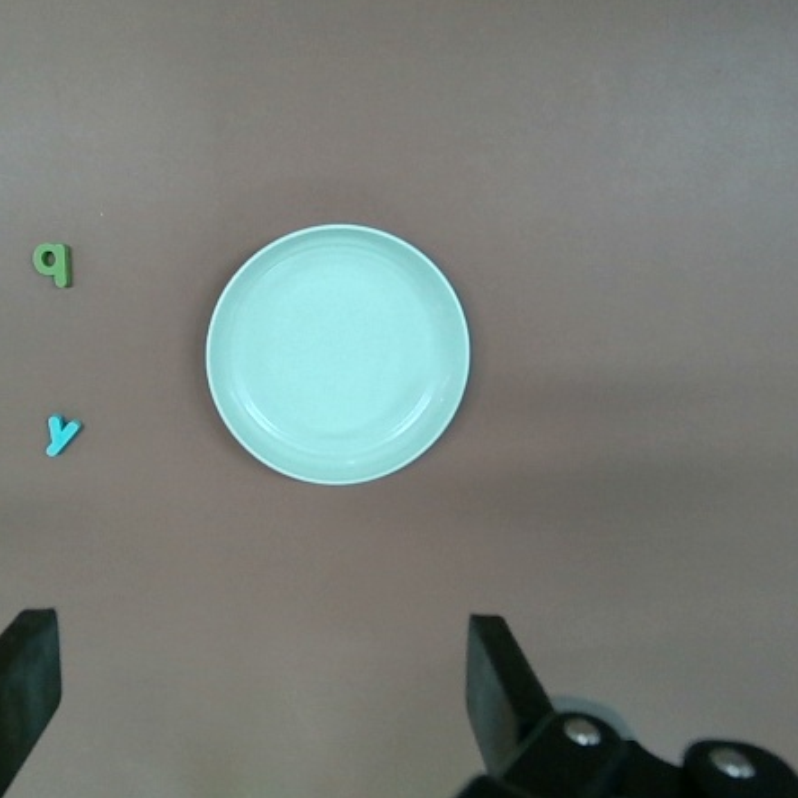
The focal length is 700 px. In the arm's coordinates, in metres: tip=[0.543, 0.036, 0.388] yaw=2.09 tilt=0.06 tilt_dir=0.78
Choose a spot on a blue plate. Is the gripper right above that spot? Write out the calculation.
Blue plate: pixel (336, 336)
Where the gripper would land: (289, 368)
Gap right in the image ≈ 0.038 m
Gap up in the image ≈ 0.024 m
Image right, in the arm's axes = (cos(yaw), sin(yaw)) = (cos(2.09), sin(2.09)) = (-0.496, 0.868)
Image up, in the arm's axes = (-sin(yaw), cos(yaw)) = (-0.868, -0.496)
Move = gap right × image right + gap up × image up = 0.038 × (-0.496, 0.868) + 0.024 × (-0.868, -0.496) = (-0.040, 0.021) m
New position = tip + move = (0.543, 0.036) + (-0.040, 0.021) = (0.503, 0.057) m
Distance to move = √((-0.040)² + 0.021²) = 0.045 m
Lined up (within 0.02 m)? 0.045 ≥ 0.02, so no
